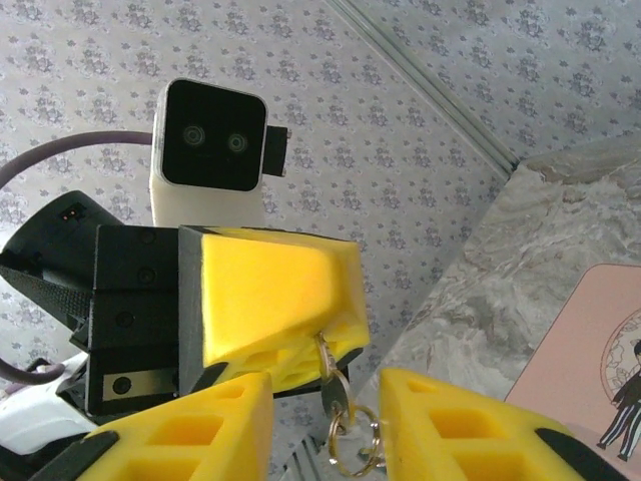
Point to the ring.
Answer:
(351, 452)

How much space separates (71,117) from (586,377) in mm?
820

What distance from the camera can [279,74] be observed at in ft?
2.52

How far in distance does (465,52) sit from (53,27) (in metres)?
0.74

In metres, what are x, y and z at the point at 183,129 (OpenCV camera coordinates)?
(-0.056, -0.045, 0.157)

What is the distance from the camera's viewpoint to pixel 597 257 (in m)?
0.50

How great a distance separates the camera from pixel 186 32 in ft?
2.39

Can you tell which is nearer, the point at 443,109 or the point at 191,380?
the point at 191,380

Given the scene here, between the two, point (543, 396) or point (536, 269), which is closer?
point (543, 396)

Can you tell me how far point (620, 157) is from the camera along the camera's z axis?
58.2cm

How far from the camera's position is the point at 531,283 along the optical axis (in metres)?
0.56

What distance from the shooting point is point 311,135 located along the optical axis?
785 mm

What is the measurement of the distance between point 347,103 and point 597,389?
659 millimetres

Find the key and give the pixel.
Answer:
(334, 391)

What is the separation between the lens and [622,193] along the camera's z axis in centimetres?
53.4

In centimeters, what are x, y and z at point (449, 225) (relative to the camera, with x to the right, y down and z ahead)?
(28.1, -3.3, 86.3)

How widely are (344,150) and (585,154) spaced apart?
429 millimetres

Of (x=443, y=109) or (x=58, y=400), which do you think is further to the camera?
(x=443, y=109)

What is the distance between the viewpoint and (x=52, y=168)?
67.7 centimetres
